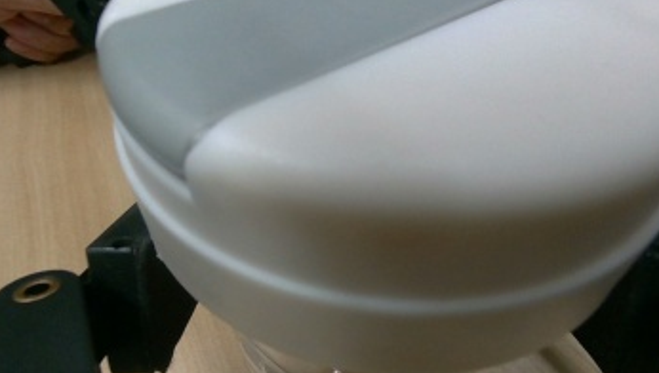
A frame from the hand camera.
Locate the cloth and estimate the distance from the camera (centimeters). I can't tell, because I don't see any cloth.
Could you estimate how far point 652,292 is from the camera? 6.9 cm
Can you see the lid? yes
